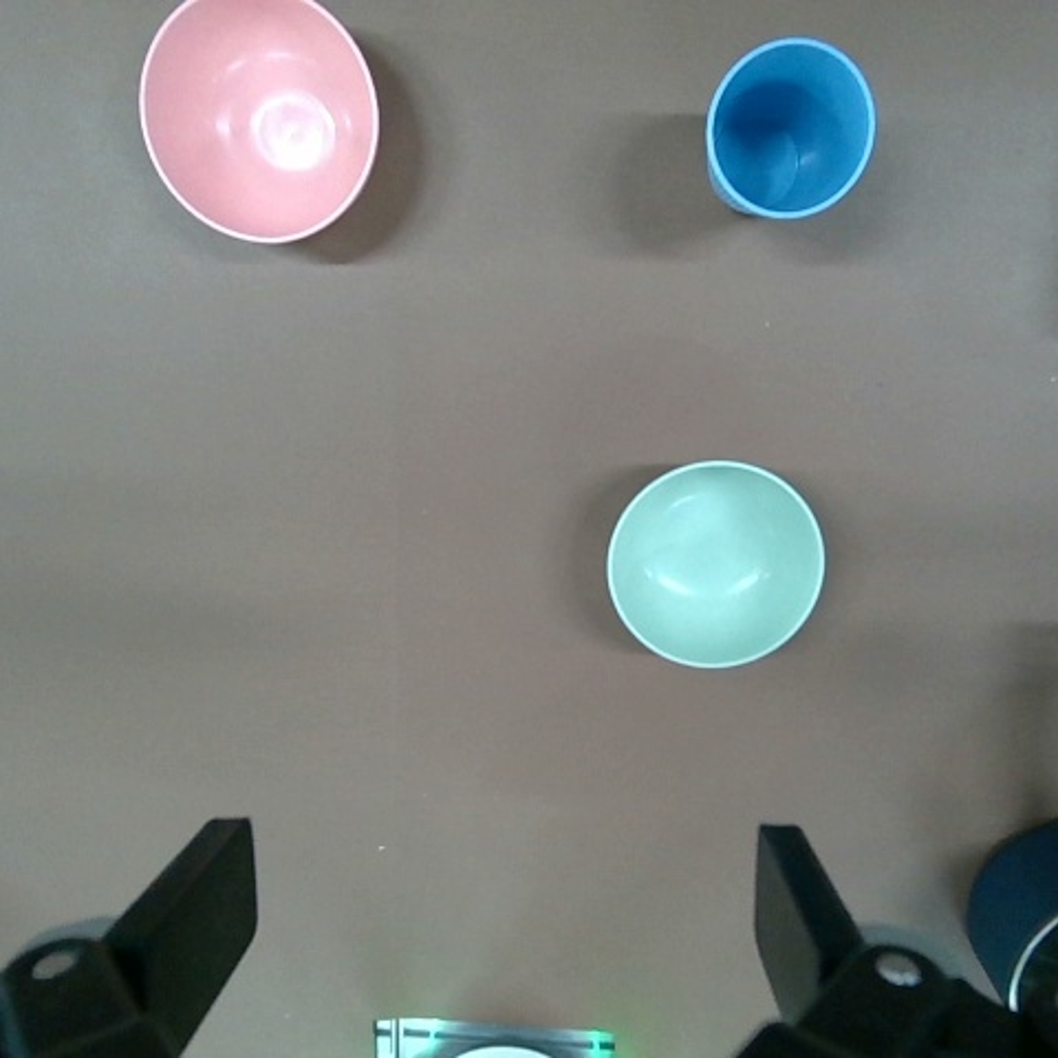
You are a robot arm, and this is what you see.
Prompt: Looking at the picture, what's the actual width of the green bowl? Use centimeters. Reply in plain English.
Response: The width of the green bowl is 13.8 cm.

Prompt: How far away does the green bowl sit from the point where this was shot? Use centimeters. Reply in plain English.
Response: From the viewpoint of this photo, the green bowl is 57.9 cm away.

